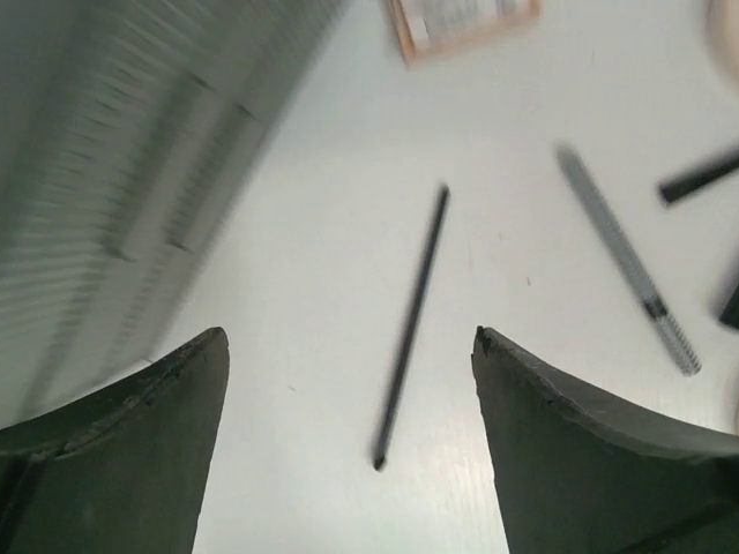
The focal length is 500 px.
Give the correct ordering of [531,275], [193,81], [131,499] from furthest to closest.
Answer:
[531,275]
[193,81]
[131,499]

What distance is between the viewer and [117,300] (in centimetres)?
20.3

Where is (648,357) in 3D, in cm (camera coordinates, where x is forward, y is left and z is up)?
(26.9, -14.9, -4.3)

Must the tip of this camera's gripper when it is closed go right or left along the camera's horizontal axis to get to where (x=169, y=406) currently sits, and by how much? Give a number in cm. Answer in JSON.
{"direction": "left", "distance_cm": 3.5}

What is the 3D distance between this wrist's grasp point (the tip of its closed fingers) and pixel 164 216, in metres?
0.10

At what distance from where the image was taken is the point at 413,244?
27.2 cm

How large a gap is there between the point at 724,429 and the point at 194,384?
285 mm

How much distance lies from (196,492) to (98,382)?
0.481ft

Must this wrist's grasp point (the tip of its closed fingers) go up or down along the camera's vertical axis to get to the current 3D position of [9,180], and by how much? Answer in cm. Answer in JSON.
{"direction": "up", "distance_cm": 4.3}

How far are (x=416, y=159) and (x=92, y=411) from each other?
0.21 m

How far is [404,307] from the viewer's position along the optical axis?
0.28 metres

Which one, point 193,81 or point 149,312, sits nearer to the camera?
point 193,81

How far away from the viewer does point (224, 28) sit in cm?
16.5

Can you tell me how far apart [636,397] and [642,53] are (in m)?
0.18

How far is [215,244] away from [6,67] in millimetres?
164

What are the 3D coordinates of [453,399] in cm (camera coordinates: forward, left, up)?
(28.2, -4.7, -7.0)

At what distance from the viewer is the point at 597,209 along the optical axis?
0.844 ft

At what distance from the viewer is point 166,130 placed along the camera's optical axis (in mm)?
167

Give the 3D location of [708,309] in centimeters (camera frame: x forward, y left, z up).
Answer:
(26.3, -17.7, -1.7)

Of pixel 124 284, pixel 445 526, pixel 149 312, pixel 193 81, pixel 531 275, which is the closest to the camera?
pixel 193 81

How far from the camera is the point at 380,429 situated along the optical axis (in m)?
0.29

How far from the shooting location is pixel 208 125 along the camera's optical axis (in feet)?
0.63

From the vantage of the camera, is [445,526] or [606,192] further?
[445,526]

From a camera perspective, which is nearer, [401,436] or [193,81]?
[193,81]

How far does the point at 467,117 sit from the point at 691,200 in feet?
0.40

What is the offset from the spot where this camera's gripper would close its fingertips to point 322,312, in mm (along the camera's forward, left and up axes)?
(132, 21, -2)

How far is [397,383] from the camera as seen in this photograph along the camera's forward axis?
282mm
